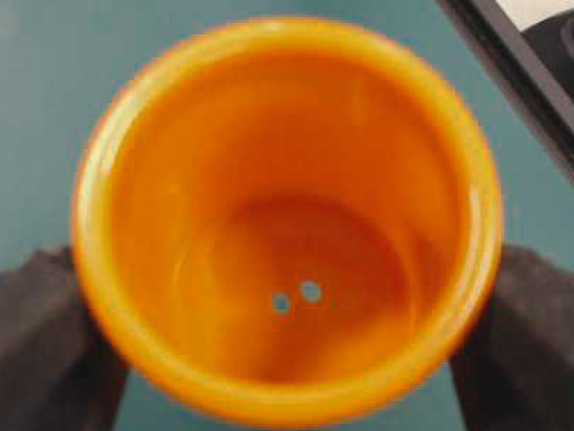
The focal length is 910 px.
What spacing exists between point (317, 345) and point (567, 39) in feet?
2.612

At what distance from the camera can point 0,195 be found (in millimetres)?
212

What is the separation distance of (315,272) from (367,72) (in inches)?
1.87

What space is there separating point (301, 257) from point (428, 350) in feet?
0.189

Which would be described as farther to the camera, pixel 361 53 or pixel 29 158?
pixel 29 158

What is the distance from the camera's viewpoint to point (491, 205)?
0.417ft

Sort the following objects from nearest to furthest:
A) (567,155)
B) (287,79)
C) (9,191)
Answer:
1. (287,79)
2. (9,191)
3. (567,155)

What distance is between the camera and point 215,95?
0.475 ft

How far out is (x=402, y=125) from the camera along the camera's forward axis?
14.4 centimetres

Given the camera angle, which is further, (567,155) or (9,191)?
(567,155)

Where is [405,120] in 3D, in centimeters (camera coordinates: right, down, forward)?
(1.9, -1.5, 14.2)

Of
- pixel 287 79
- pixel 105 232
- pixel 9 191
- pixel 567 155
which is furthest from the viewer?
pixel 567 155

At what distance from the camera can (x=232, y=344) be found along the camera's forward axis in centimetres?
16.8

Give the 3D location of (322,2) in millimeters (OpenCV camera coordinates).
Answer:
(9, -54, 231)

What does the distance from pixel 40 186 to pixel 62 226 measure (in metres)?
0.011

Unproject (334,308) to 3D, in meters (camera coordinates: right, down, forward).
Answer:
(0.009, 0.017, 0.171)

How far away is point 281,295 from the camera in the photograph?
0.564 ft

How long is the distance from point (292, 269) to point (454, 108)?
5.3 cm

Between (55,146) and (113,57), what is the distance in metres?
0.027

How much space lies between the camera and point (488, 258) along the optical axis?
0.124 metres

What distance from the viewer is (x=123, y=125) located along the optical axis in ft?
0.428

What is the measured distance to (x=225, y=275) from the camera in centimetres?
17.0

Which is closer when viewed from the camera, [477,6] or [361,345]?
[361,345]
